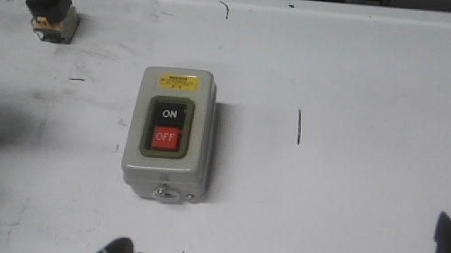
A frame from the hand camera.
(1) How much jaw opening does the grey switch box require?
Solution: 6.1 cm.
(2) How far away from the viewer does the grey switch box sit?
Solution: 32.2 cm.
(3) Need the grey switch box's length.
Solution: 10.6 cm.
